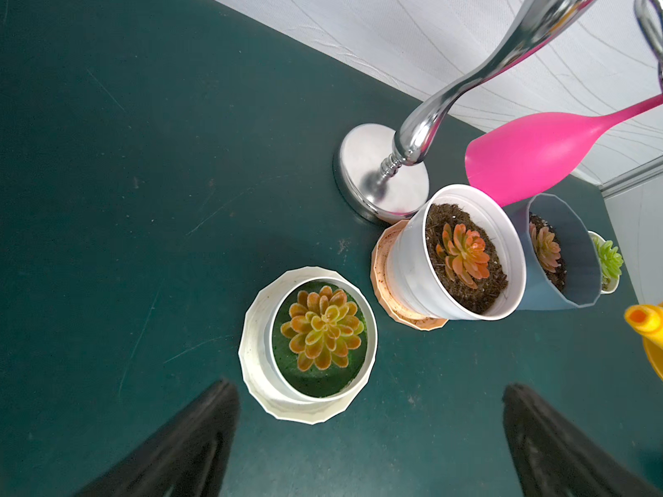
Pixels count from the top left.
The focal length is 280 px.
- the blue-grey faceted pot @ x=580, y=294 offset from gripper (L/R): Right: 26 cm.
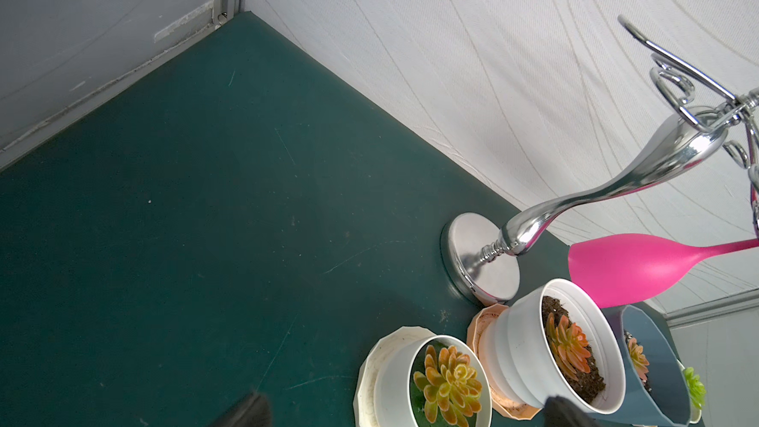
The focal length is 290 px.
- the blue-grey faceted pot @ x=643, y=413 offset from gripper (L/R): Right: 27 cm.
